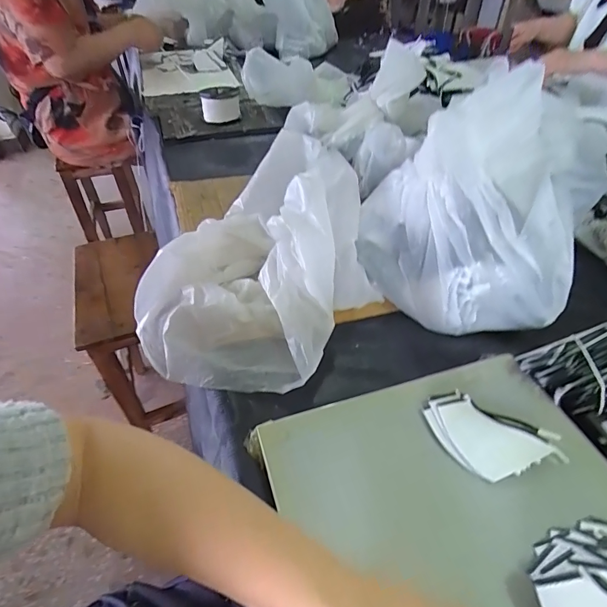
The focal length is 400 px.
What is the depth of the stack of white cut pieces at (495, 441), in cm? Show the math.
Endpoints: (427, 400), (568, 463)
Physical size ≈ 13.9 cm
Size in pixels = √((568 - 427)² + (463 - 400)²) = 154 px
Depth = focal length × physical size / size in pixels = 400 × 13.9 / 154 = 36.1 cm
